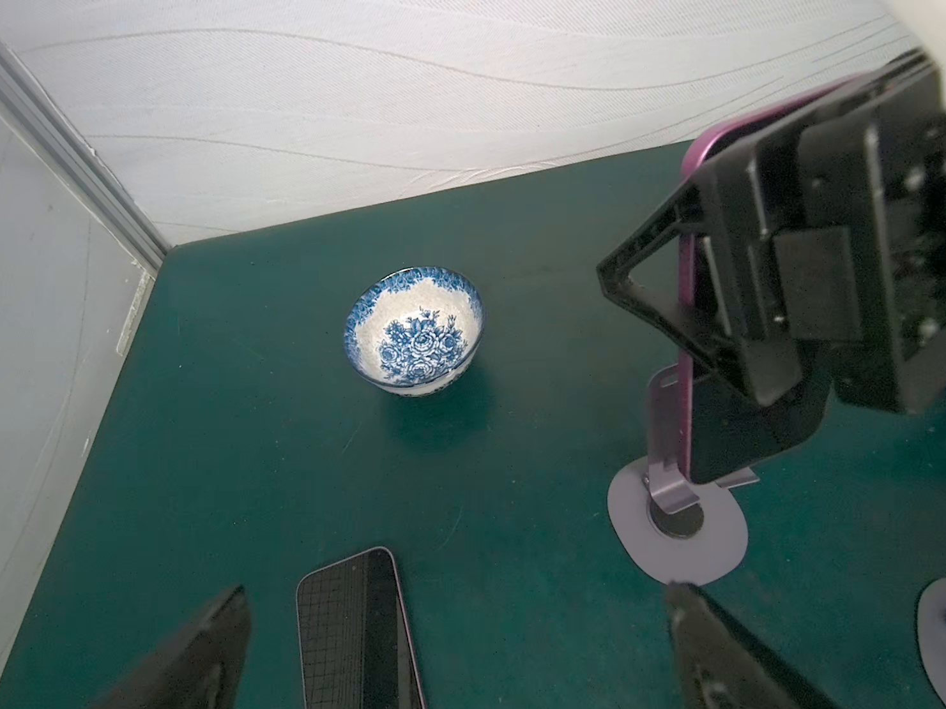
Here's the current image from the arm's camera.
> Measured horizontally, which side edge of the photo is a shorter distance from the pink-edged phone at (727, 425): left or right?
right
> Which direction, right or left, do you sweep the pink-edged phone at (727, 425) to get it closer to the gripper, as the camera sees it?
left
